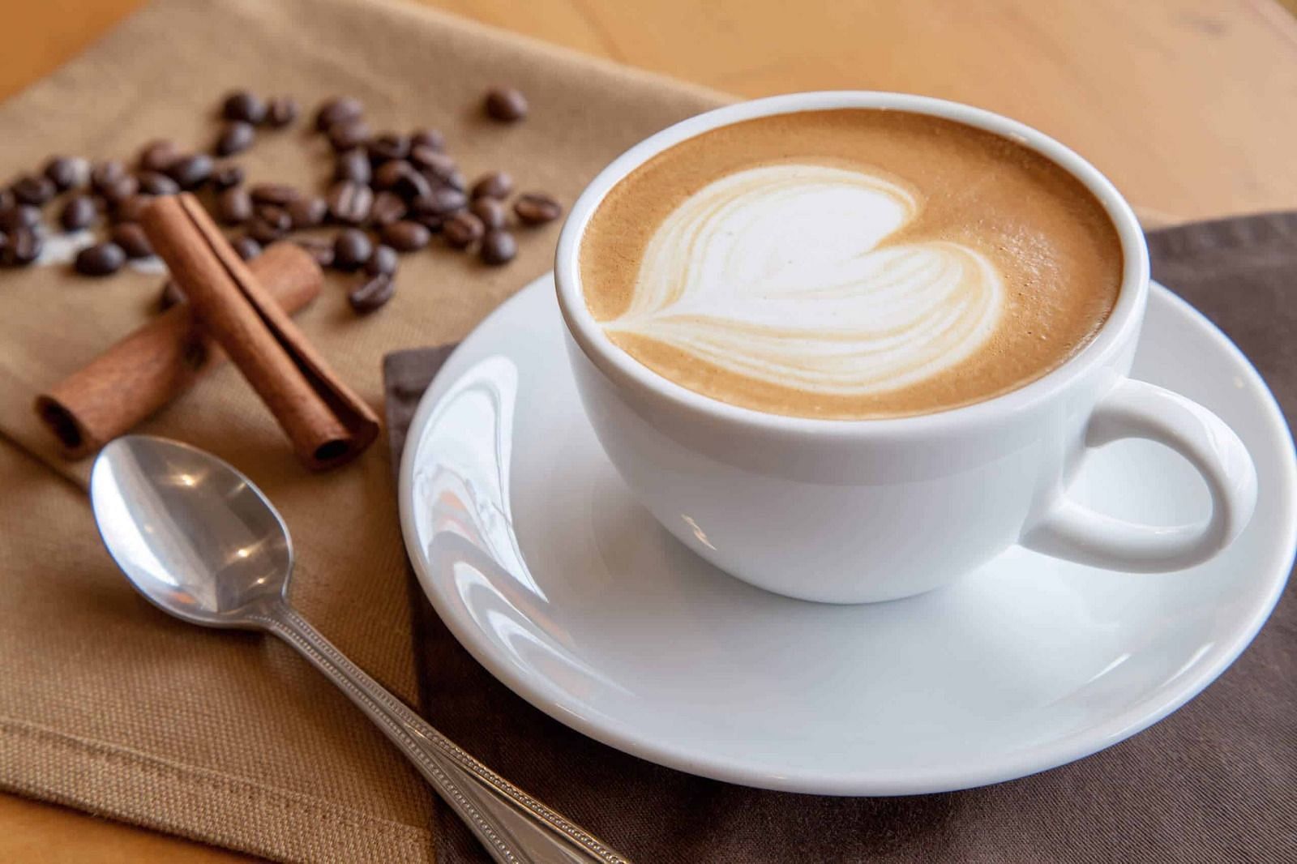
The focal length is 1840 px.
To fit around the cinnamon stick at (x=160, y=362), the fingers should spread 1.6 cm.
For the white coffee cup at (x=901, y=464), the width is 10.7 cm.
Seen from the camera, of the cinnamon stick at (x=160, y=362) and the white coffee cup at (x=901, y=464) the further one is the cinnamon stick.
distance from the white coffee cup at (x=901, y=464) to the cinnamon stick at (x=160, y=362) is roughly 18.9 cm
